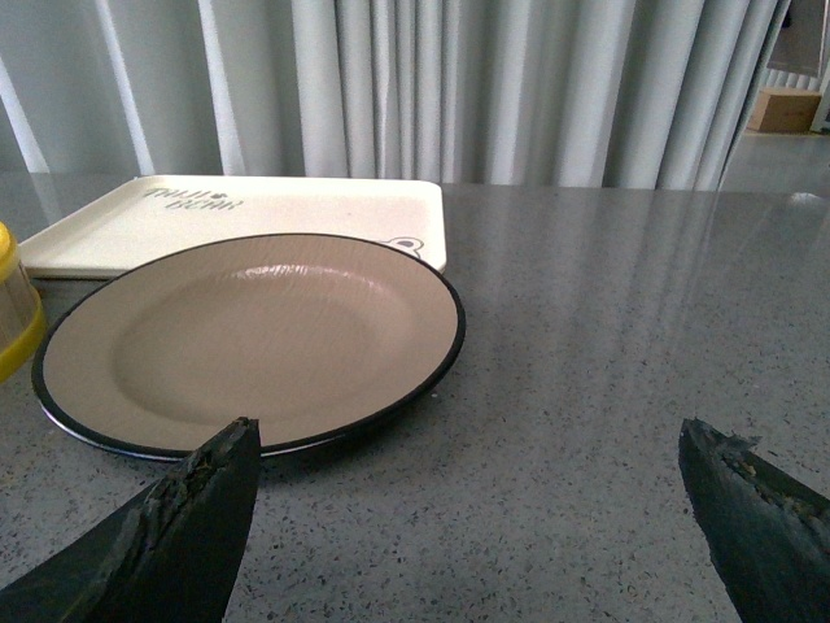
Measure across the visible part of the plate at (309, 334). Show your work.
Actual size ≈ 21.3 cm
Edges: (35, 359), (464, 333)
Size in the image = √((464 − 35)² + (359 − 333)²) = 430 px
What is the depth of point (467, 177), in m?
0.715
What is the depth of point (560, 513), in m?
0.236
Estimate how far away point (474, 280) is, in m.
0.443
